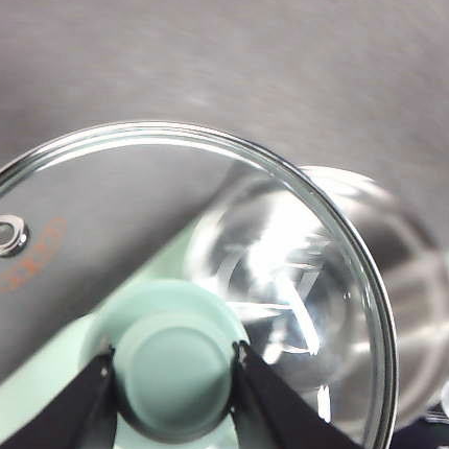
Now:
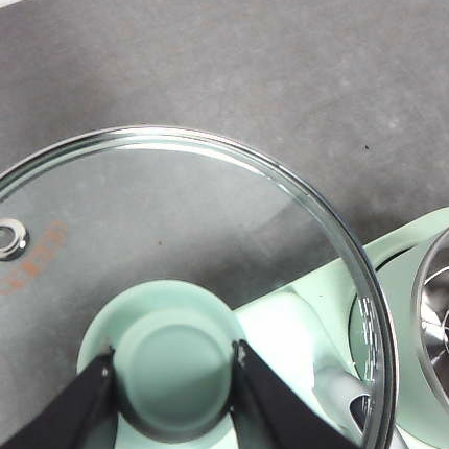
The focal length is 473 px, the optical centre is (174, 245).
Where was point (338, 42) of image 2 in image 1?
[131, 28]
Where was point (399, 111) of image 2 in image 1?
[206, 85]
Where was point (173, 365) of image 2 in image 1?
moved
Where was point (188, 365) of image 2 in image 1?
moved
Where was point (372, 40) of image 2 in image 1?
[165, 18]
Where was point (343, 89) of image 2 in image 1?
[145, 77]
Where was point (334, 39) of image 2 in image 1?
[126, 26]
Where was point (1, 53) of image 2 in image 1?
out of view
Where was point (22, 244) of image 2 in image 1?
moved
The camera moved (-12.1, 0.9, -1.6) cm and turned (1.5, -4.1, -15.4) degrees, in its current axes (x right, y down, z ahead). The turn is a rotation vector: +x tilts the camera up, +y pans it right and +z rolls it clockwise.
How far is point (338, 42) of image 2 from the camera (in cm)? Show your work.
In image 1: (131, 28)
Lens distortion: small
Without the rotation = (131, 28) rotated by (-1.5, 4.1, 15.4) degrees = (222, 44)
Parallax in x = 222 - 338 = -116 px
Pixels from centre = 222 - 174 = 48 px
Depth = (focal length * move right - pixels from centre * move ahead) / parallax = (473 * (-12.1) - 48 * (-1.6)) / (-116) = (-5723.3 - (-76.8)) / (-116) = -5646.5 / (-116) = 48.7 cm
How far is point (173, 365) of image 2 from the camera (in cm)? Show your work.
In image 1: it moved, so can't triangulate
Depth ≈ 10.6 cm
